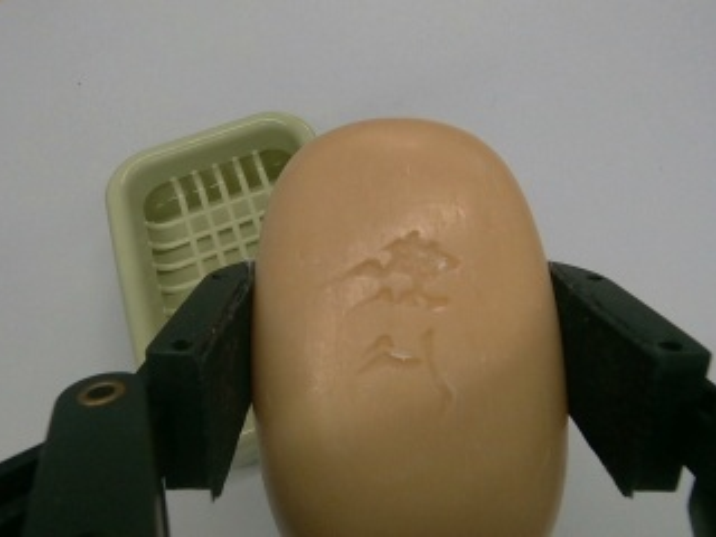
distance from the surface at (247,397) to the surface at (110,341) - 5.2 in.
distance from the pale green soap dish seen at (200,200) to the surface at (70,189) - 2.9 in.
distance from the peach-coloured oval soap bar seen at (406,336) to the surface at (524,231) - 1.2 in.
